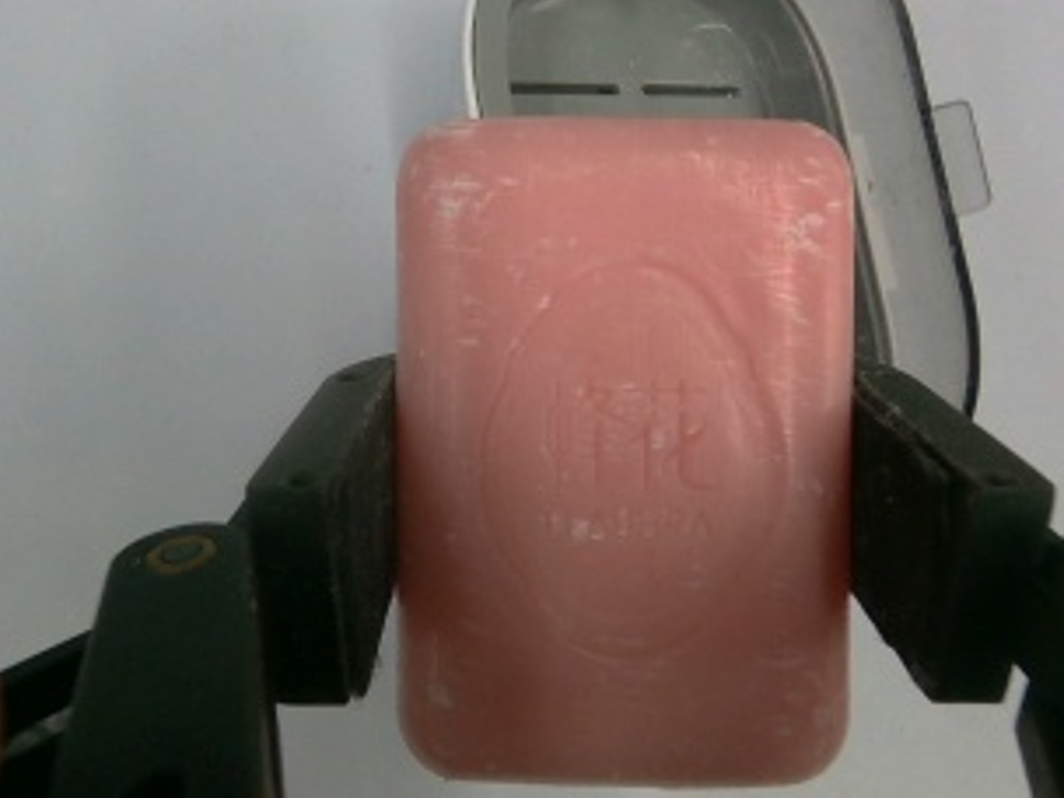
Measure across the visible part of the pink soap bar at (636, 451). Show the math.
True span ≈ 4.7 cm
Endpoints: (400, 451), (848, 451)
Span in the image = 848 − 400 = 448 px
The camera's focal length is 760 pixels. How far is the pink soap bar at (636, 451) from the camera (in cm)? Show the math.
Depth = focal length × true span ÷ span in the image = 760 × 4.7 ÷ 448 = 8.0 cm
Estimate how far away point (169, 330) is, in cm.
17.3
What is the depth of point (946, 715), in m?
0.185
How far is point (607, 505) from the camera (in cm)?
7.6
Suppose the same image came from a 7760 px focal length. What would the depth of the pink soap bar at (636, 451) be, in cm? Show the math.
Depth = focal length × true span ÷ span in the image = 7760 × 4.7 ÷ 448 = 81.4 cm
